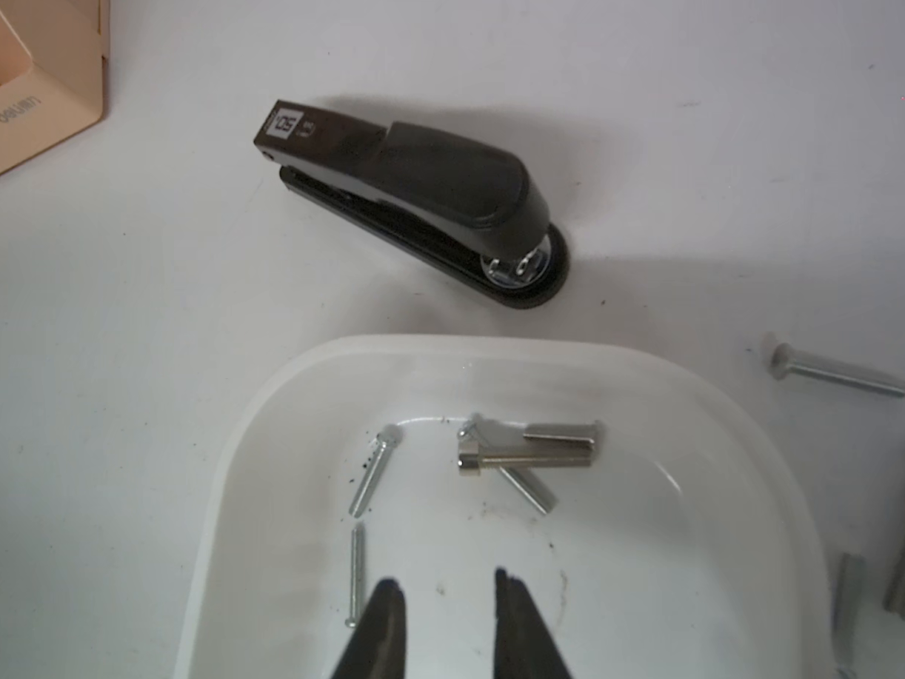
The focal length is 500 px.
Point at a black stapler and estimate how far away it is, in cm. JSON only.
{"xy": [442, 193], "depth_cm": 16.4}
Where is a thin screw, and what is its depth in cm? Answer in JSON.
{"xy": [387, 437], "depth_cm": 20.2}
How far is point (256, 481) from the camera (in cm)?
16.8
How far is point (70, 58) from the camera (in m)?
0.306
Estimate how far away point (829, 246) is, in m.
0.177
